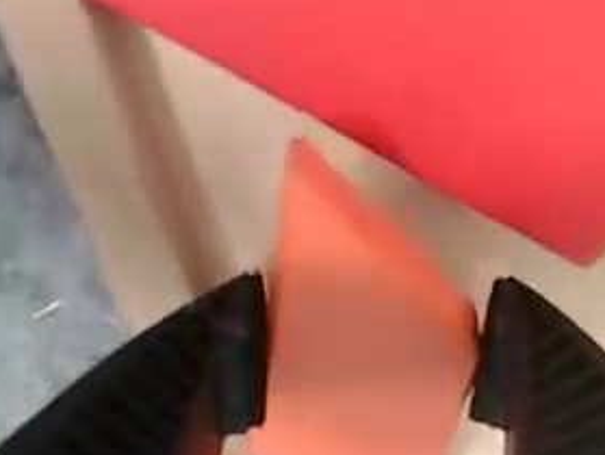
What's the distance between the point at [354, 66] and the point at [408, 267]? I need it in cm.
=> approximately 2.5 centimeters
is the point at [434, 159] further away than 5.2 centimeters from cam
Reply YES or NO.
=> YES
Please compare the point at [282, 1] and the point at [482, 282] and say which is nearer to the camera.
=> the point at [282, 1]
